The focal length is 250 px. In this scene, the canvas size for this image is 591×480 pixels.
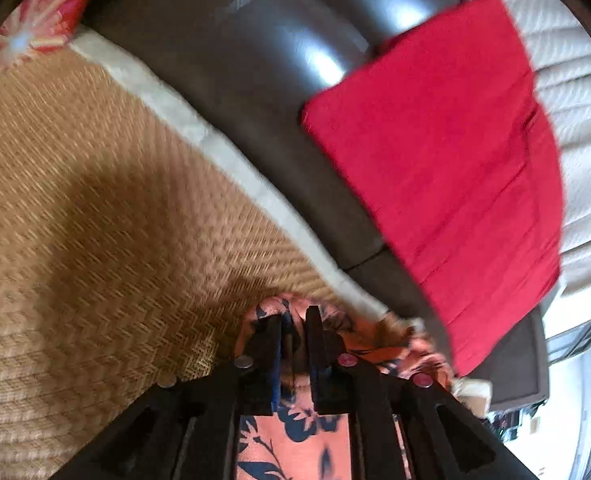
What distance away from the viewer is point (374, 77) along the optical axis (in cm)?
20.7

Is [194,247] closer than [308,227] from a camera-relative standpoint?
Yes

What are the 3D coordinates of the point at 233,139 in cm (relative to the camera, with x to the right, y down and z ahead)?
(-6.1, -10.1, 22.8)

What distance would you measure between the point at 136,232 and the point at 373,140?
0.768 feet

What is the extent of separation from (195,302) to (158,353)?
3.7 cm

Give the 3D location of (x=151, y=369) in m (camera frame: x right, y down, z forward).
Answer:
(-0.072, 0.064, 0.096)

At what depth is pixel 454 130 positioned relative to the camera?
255 millimetres

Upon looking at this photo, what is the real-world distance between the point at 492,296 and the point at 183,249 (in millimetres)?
580

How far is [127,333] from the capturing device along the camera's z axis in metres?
0.094

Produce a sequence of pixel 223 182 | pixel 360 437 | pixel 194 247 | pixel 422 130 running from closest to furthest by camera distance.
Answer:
pixel 360 437
pixel 194 247
pixel 223 182
pixel 422 130

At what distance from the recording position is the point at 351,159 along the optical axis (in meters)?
0.247

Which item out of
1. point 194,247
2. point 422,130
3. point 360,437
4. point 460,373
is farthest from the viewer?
point 460,373

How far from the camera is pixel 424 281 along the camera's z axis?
0.363m

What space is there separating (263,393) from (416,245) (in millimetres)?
319

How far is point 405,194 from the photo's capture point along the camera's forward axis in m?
0.282

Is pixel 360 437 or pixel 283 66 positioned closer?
pixel 360 437

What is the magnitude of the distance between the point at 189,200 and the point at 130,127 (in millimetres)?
76

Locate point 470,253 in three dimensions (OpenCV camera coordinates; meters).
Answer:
(0.304, 0.019, 0.350)

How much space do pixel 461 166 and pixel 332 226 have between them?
210 millimetres

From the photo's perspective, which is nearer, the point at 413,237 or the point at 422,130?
the point at 422,130

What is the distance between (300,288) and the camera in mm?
205

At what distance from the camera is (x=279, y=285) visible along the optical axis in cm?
18.6

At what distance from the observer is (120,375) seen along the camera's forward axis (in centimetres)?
8.2
